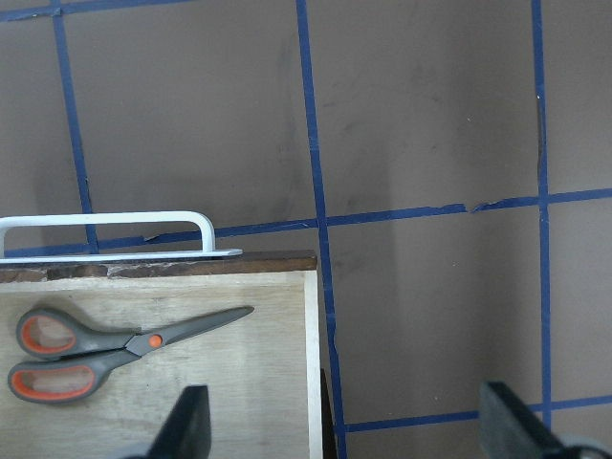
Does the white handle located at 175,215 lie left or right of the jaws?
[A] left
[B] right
[A] left
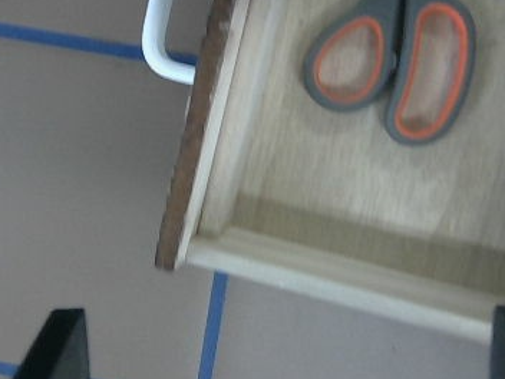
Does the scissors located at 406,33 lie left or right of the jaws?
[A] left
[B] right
[B] right
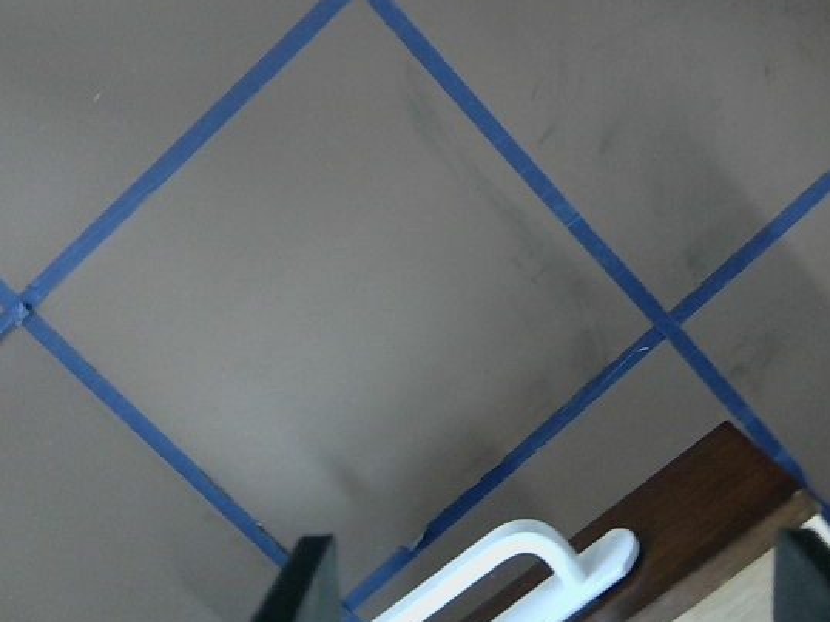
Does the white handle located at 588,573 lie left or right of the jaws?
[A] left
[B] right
[B] right
